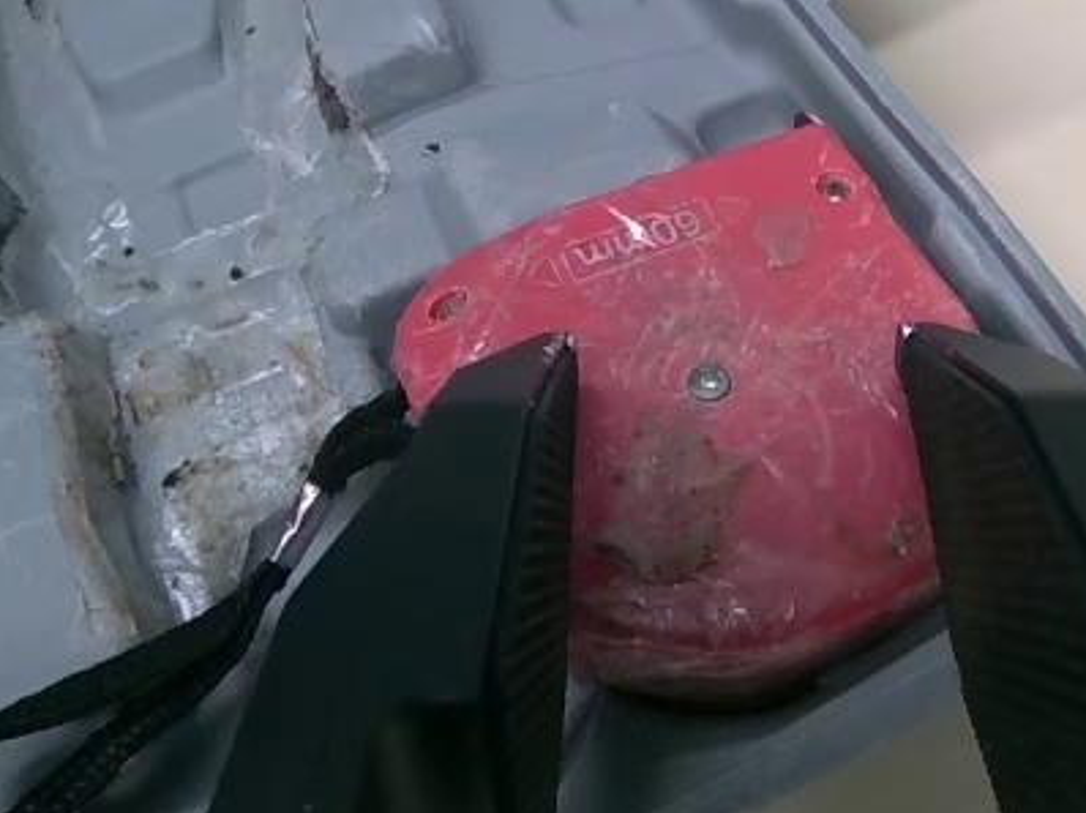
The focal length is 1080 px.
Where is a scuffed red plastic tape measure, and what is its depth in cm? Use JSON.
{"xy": [729, 293], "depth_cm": 11.0}
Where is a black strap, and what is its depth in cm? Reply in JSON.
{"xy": [154, 683], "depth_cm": 10.0}
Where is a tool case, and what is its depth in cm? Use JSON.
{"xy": [143, 96], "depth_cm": 17.6}
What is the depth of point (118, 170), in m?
0.168
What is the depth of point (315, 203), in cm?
16.1
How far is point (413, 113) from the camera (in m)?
0.158
